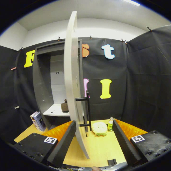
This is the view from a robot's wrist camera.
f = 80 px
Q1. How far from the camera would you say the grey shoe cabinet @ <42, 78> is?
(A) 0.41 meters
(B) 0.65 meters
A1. (B)

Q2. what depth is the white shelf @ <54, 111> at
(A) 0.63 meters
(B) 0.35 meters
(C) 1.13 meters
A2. (A)

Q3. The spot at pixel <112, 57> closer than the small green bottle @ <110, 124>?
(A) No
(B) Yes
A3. (A)

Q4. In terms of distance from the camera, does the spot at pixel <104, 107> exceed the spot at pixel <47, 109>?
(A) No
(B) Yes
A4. (B)

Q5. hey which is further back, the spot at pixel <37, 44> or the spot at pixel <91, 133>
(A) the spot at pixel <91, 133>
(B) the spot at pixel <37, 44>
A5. (B)

